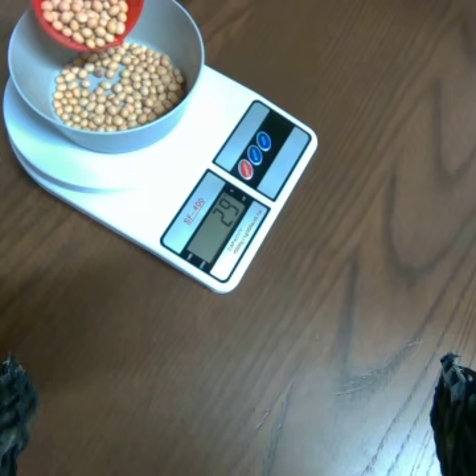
the display @ [224, 217] offset from gripper (L/R) - left: 10 millimeters
the bowl @ [164, 31] left/right of gripper - left
lateral gap from the jaws to the scale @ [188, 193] - left: 35 millimeters
